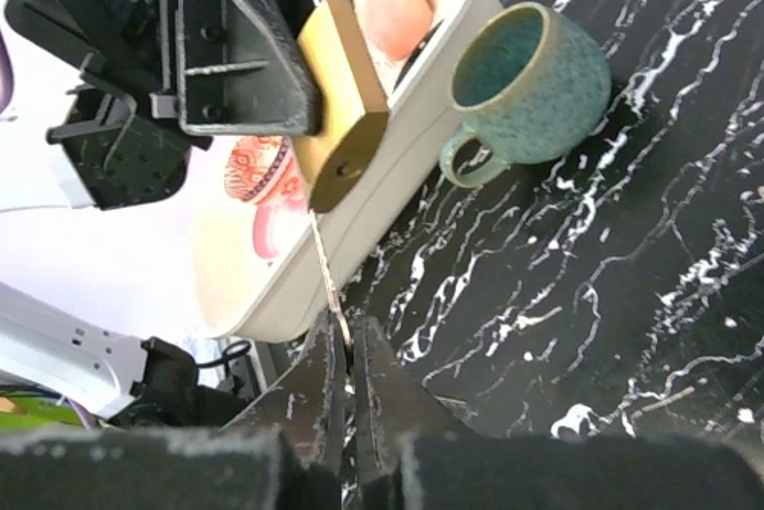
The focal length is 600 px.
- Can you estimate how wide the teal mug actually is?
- The breadth of the teal mug is about 13.8 cm.
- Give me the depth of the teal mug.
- In this image, the depth of the teal mug is roughly 39.8 cm.
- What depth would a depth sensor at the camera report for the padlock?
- The padlock has a depth from the camera of 18.1 cm.
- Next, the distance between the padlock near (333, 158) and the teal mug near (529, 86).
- The vector from the padlock near (333, 158) to the teal mug near (529, 86) has a length of 26.1 cm.
